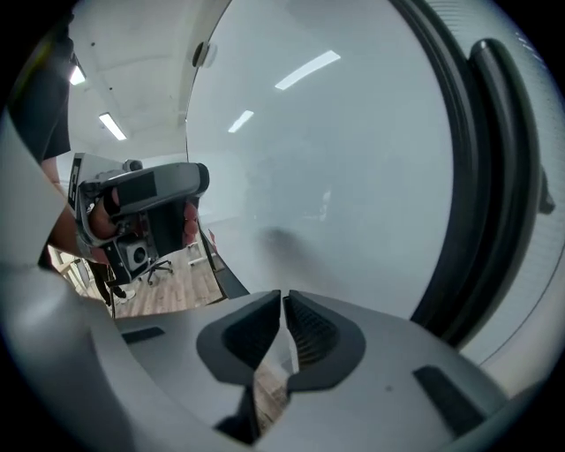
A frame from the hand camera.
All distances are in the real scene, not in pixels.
What is the direct line distance between the spot at pixel (257, 216) and the spot at pixel (247, 158)? Tell me briefly.
=> Somewhere around 3.5 in.
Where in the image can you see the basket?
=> I can't tell, because I don't see any basket.
Point to a whiteboard, then give the depth in inches.
=> (335, 176), 3.7 in
